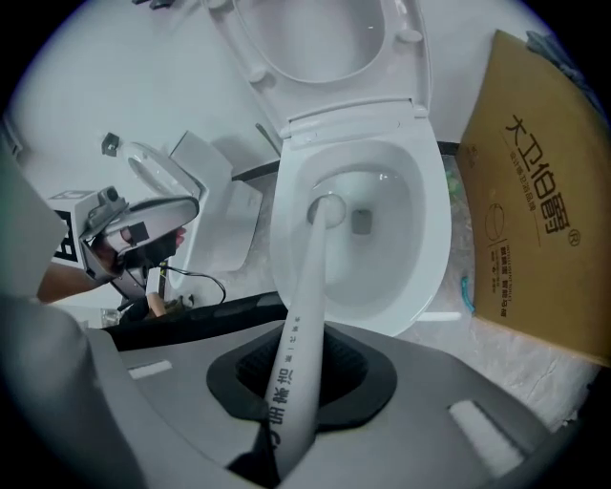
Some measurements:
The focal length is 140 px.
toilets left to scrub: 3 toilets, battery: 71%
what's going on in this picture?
a gripper is holding a long pale stick down into an open white toilet, with a cardboard box on the right and another toilet on the left.

Quick one: depth of point (370,220)?
Approximately 485 millimetres.

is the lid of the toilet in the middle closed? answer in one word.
no

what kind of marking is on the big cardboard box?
it has dark chinese characters printed on it.

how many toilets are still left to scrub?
there are 3 toilets left to scrub.

